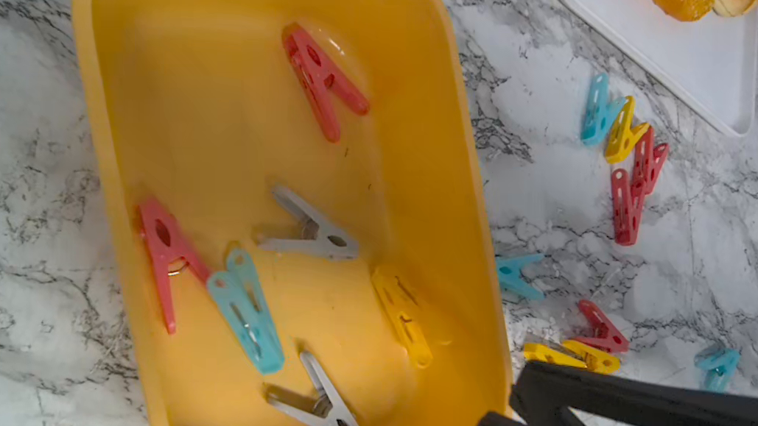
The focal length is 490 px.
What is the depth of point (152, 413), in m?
0.157
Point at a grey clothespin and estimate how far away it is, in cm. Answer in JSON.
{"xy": [323, 241], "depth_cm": 25.1}
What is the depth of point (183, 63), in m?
0.228
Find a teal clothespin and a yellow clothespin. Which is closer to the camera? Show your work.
Teal clothespin: at (235, 290), depth ≈ 22.9 cm
Yellow clothespin: at (628, 134), depth ≈ 38.1 cm
Comparison: 22.9 < 38.1
Closer: teal clothespin
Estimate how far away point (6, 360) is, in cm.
19.3
